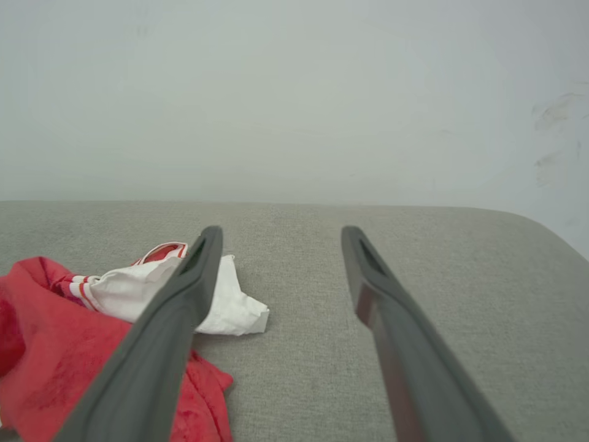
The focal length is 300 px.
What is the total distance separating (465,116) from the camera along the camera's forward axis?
0.553 meters

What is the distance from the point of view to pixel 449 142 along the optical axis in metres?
0.579

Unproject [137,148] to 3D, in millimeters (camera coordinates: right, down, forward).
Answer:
(-330, -152, 606)

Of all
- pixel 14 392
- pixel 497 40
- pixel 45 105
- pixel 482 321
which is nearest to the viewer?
pixel 14 392

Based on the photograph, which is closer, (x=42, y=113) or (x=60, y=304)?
(x=60, y=304)

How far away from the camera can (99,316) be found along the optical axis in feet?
0.667

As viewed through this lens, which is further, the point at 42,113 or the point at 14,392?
the point at 42,113

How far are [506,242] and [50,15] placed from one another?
81.5cm

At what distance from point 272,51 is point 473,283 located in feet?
1.519

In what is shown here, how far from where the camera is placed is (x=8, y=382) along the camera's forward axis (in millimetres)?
188

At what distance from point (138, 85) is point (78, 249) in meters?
0.346

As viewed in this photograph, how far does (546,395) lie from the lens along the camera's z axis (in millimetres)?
226

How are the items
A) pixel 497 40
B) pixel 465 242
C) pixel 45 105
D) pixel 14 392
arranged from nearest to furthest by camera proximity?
1. pixel 14 392
2. pixel 465 242
3. pixel 497 40
4. pixel 45 105

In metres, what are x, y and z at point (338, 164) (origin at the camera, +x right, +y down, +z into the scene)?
(0.088, -0.114, 0.609)

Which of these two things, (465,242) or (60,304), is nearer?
(60,304)

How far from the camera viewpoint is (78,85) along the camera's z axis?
54.3cm

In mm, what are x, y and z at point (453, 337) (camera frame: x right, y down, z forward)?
(138, 101, 265)

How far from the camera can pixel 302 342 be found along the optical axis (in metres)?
0.257

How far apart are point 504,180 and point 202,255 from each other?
2.289 ft

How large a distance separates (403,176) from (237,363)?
0.506 metres

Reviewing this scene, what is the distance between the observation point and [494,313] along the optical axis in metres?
0.291

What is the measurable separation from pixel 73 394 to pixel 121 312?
0.056 metres

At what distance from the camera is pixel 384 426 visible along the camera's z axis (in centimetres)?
20.7
